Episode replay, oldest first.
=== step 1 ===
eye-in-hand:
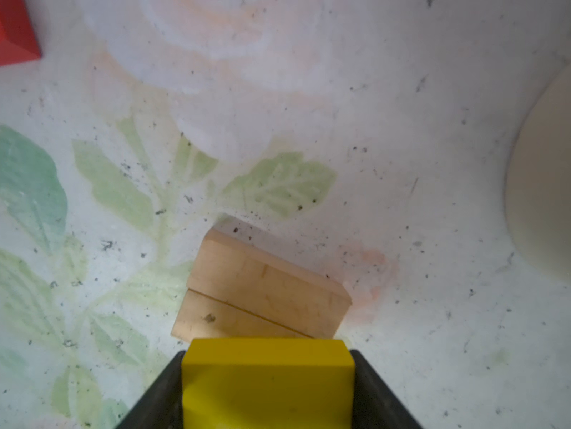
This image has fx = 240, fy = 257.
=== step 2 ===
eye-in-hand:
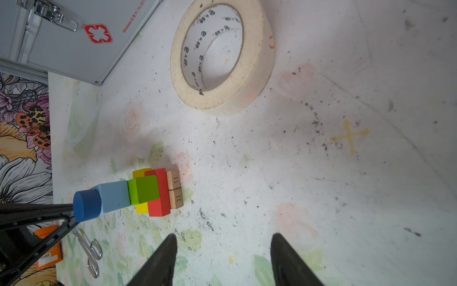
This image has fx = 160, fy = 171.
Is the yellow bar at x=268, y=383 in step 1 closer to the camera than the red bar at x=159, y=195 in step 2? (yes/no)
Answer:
Yes
